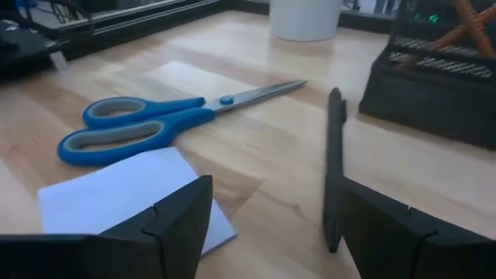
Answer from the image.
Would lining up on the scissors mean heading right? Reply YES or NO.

NO

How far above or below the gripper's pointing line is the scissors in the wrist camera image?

up by 0.7 cm

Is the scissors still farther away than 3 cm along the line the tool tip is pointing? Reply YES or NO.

YES

